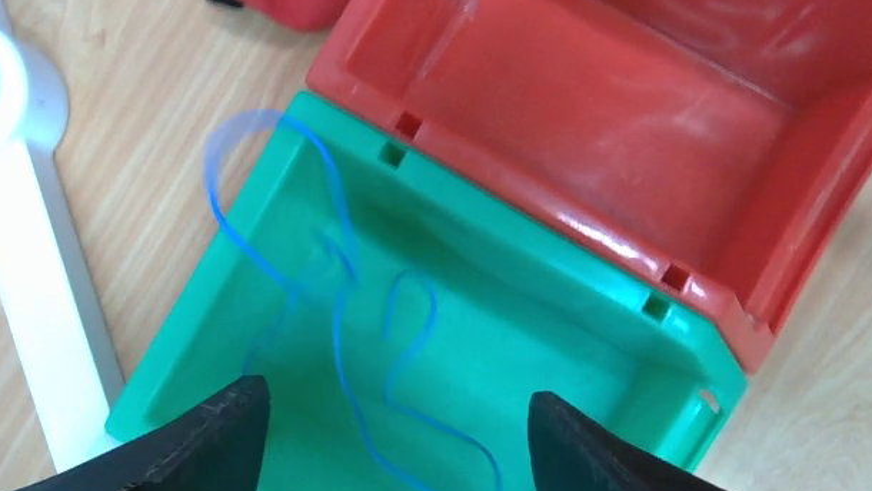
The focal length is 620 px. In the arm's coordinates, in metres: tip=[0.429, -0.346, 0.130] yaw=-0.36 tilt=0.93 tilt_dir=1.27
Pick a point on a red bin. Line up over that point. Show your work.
Red bin: pixel (672, 106)
Spot straight below the gripper: (421, 381)
Gap right in the picture ≈ 0.102 m
Gap up in the picture ≈ 0.114 m
Picture right, in the arm's axes = (cos(yaw), sin(yaw)) = (cos(-0.36), sin(-0.36)) = (0.936, -0.352)
Picture up, in the arm's axes = (-sin(yaw), cos(yaw)) = (0.352, 0.936)
Move = gap right × picture right + gap up × picture up = 0.102 × (0.936, -0.352) + 0.114 × (0.352, 0.936) = (0.136, 0.071) m
Goal = tip + move = (0.429, -0.346) + (0.136, 0.071) = (0.565, -0.275) m
Distance to move = √(0.136² + 0.071²) = 0.153 m
Lined up to begin with (within 0.02 m)? 0.153 ≥ 0.02, so no
